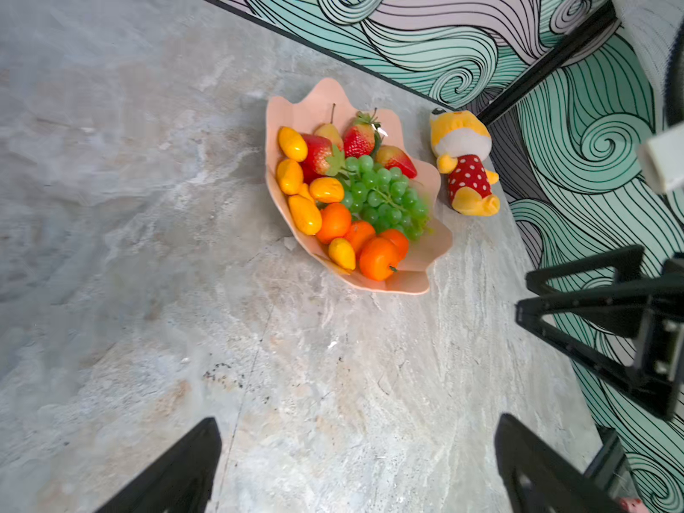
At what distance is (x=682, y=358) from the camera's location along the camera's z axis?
0.13 meters

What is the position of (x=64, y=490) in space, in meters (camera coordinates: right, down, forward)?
(-0.166, 0.131, 0.179)

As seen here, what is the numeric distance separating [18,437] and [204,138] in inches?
10.07

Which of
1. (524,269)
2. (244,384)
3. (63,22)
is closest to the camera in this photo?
(244,384)

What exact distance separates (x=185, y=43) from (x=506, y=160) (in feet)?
2.34

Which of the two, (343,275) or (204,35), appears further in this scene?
(204,35)

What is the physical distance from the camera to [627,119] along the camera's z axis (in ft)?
1.75

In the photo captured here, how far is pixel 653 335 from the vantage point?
5.48 inches

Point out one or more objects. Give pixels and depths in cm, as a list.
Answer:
- red dotted belly (466, 163): 48.7 cm

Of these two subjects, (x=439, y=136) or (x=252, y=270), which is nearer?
(x=252, y=270)

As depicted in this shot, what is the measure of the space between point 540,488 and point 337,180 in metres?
0.27

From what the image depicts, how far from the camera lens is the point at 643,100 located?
1.684 ft

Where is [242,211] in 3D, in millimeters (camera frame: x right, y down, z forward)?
(-101, -42, 304)

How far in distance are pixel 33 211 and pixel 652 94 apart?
878mm

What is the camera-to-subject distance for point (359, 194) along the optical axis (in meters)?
0.33

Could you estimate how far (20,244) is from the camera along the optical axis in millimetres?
211

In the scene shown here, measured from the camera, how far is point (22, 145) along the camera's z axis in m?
0.23

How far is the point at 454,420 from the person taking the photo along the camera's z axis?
0.35 metres
